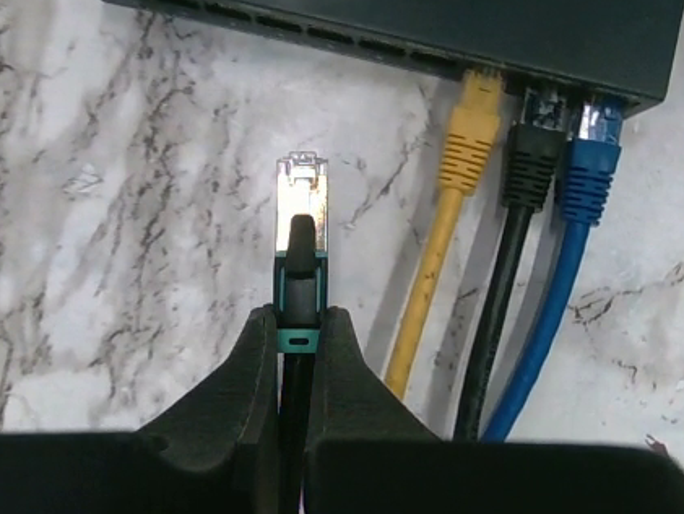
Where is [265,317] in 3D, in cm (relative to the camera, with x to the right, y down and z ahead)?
(-1.6, 1.3, 13.6)

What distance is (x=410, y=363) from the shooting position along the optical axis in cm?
16.7

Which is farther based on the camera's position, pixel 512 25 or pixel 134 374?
pixel 134 374

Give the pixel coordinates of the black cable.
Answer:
(532, 155)

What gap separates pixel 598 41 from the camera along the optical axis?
6.36 inches

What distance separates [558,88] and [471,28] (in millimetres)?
29

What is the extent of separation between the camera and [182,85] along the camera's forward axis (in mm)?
186

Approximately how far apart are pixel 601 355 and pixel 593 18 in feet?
0.304

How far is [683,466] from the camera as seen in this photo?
7.22 inches

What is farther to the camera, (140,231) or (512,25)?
(140,231)

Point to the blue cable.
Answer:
(590, 163)

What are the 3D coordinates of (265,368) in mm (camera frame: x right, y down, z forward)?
(-13, 18, 105)

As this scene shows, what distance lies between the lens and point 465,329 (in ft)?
0.604

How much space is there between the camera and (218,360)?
0.183 m

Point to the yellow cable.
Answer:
(468,139)

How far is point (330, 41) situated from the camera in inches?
7.03

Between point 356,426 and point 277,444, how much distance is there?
2.0 centimetres

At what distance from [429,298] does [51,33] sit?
0.444 feet

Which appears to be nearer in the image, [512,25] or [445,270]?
[512,25]

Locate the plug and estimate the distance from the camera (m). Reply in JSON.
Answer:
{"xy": [301, 196], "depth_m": 0.139}

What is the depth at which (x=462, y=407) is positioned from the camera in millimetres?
167
